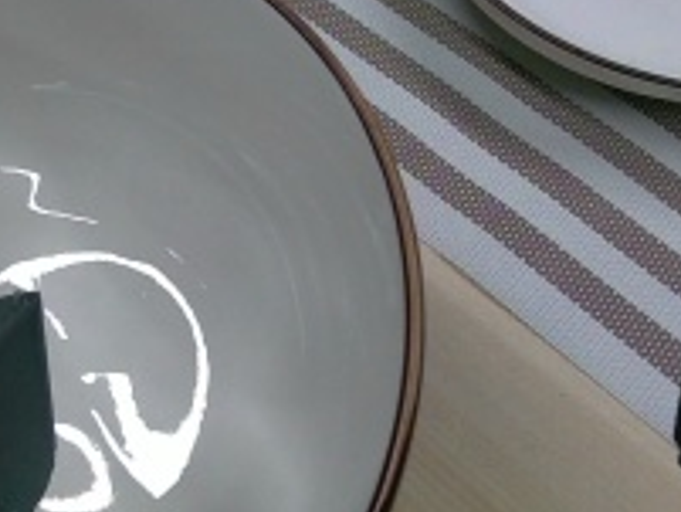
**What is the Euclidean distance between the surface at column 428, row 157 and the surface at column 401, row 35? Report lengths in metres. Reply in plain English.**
About 0.048 meters apart.

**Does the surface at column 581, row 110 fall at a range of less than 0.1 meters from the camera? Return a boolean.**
false

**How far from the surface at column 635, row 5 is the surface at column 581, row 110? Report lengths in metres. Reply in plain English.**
0.043 meters or so.

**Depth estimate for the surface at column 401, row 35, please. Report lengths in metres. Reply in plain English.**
It's 0.252 meters away.

